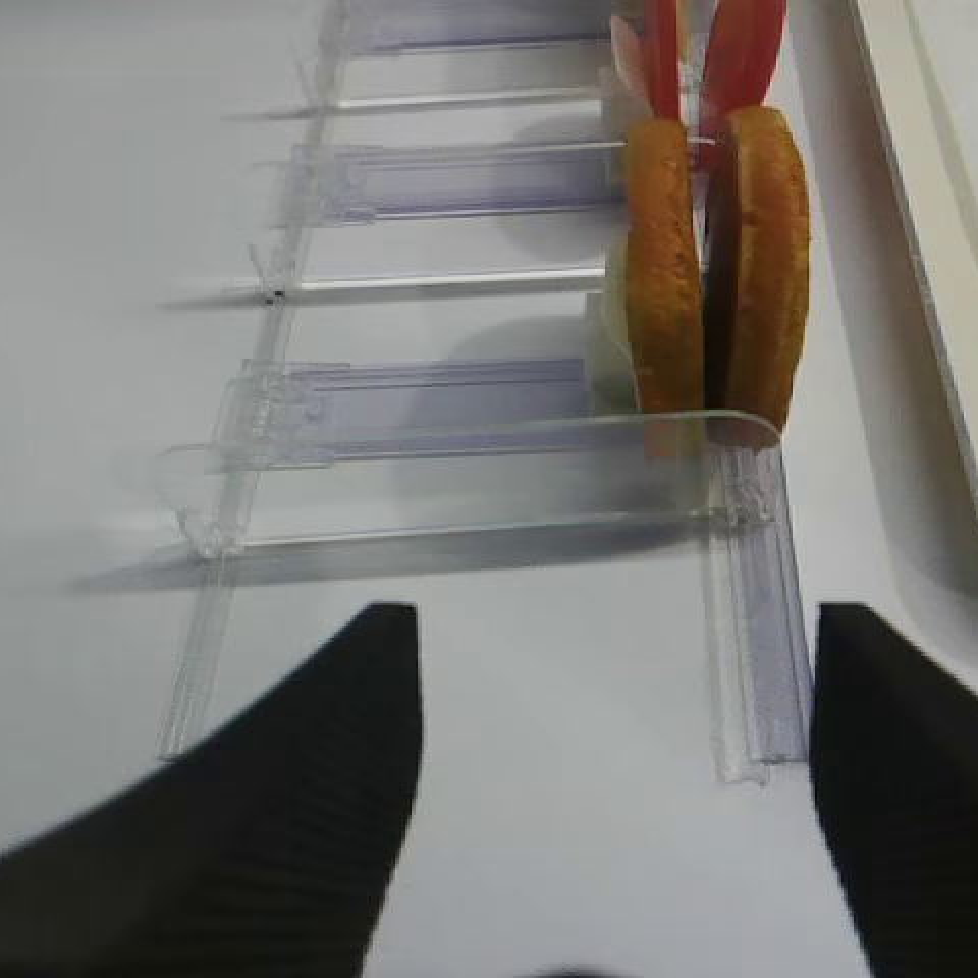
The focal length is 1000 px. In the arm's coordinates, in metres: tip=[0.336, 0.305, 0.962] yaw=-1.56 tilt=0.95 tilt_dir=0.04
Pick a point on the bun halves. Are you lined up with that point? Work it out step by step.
Bun halves: pixel (716, 255)
Where the gripper would land if lowered vertically: (634, 895)
Error right in the picture ≈ 0.027 m
Error up in the picture ≈ 0.155 m
Picture right, in the arm's axes = (cos(yaw), sin(yaw)) = (cos(-1.56), sin(-1.56)) = (0.011, -1.000)
Picture up, in the arm's axes = (-sin(yaw), cos(yaw)) = (1.000, 0.011)
Move = error right · picture right + error up · picture up = 0.027 · (0.011, -1.000) + 0.155 · (1.000, 0.011) = (0.155, -0.025) m
New position = tip + move = (0.336, 0.305) + (0.155, -0.025) = (0.491, 0.280) m
Length of the move = √(0.155² + (-0.025)²) = 0.157 m
Lined up (within 0.02 m)? 0.157 ≥ 0.02, so no
